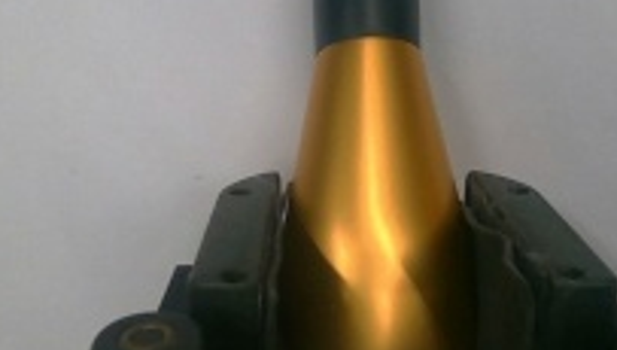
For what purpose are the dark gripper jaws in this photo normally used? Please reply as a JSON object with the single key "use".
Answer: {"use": "grasping and holding objects"}
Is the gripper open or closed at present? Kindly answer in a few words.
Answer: Open, with its jaws apart
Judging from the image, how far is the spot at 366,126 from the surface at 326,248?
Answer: 1.7 centimetres
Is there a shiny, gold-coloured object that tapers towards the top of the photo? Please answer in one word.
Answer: Yes
